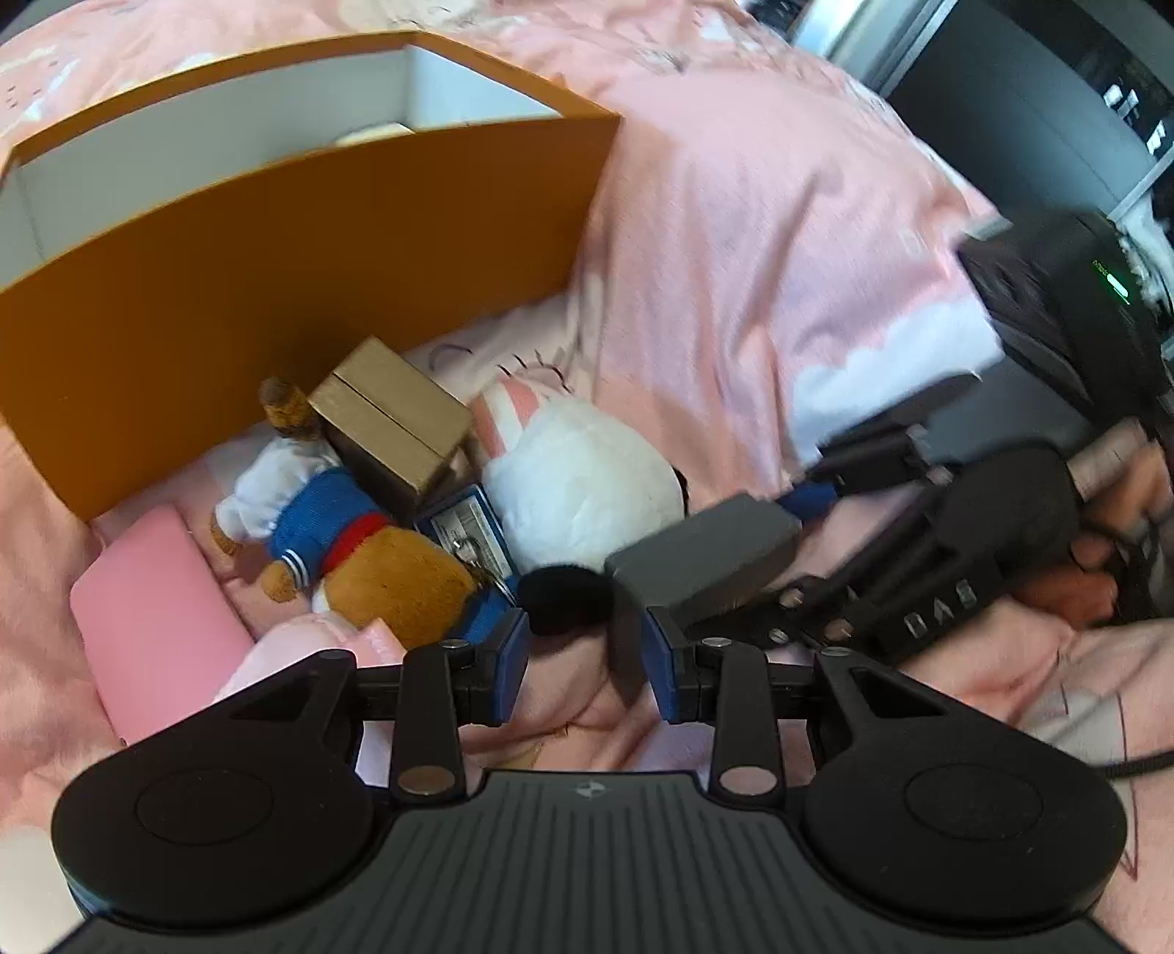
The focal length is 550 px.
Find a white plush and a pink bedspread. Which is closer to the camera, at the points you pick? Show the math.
White plush: pixel (580, 488), depth ≈ 20.5 cm
Pink bedspread: pixel (768, 282), depth ≈ 25.6 cm
Depths: 20.5 < 25.6
Closer: white plush
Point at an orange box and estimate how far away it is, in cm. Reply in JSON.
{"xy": [193, 243], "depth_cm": 12.9}
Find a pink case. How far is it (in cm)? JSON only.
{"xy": [165, 637], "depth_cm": 14.9}
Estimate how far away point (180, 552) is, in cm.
16.8
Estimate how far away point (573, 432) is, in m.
0.22
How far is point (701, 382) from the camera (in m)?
0.28
